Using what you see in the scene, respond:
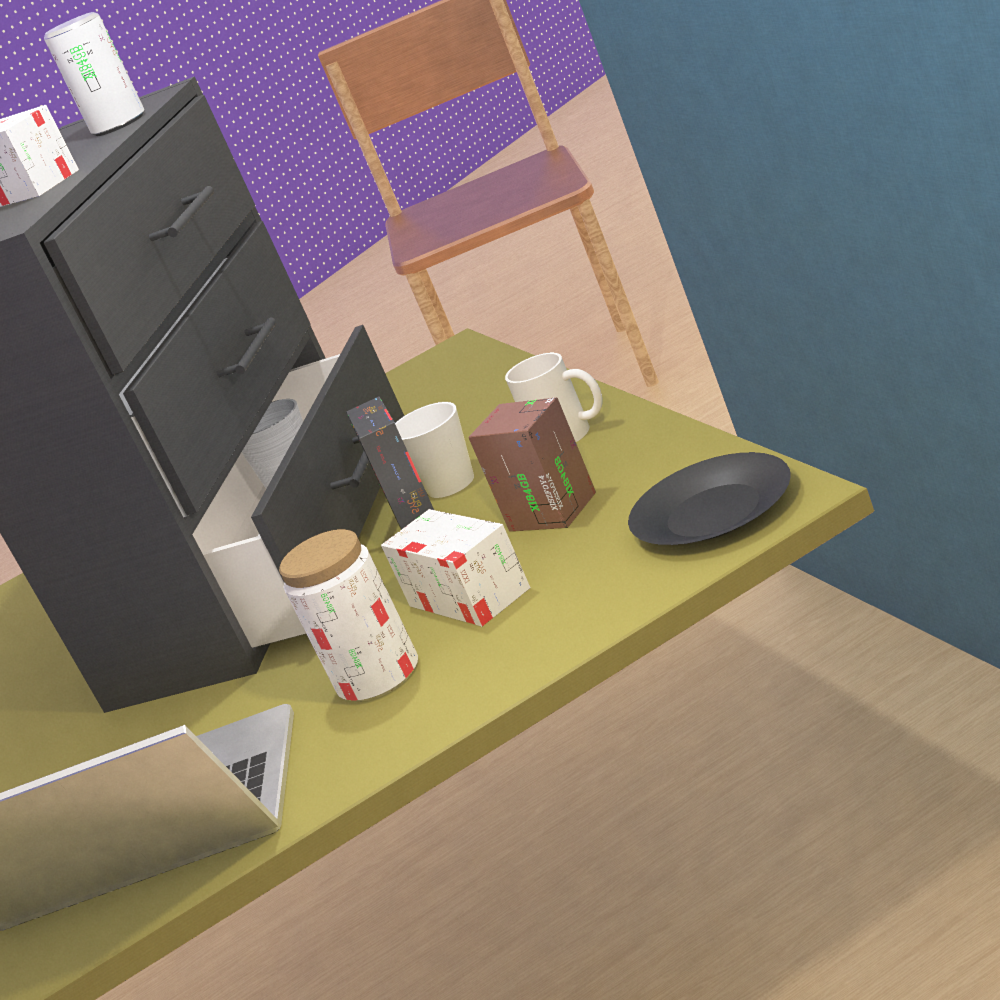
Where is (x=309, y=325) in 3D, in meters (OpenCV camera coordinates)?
(-0.239, -0.219, 2.190)

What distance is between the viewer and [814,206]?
2.215m

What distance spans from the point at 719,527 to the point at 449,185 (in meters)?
4.246

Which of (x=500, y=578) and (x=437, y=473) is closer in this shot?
(x=500, y=578)

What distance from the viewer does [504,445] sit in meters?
1.830

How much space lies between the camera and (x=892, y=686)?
2475mm

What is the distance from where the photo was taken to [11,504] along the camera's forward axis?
177.4cm

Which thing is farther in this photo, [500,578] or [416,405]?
[416,405]

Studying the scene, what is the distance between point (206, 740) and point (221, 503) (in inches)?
18.23

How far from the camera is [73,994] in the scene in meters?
1.473

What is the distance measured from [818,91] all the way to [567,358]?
79.00 inches

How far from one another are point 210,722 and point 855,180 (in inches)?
39.31

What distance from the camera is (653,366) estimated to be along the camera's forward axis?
150.49 inches

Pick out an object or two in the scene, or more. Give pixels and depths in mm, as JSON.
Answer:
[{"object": "box", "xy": [390, 461], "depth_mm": 1839}, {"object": "can", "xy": [94, 74], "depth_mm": 1923}]

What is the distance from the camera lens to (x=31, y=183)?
176.2 centimetres

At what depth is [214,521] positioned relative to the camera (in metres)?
2.088

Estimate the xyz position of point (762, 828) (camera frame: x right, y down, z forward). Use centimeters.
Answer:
(34.7, 43.4, 231.1)

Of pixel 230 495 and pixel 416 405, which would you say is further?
pixel 416 405
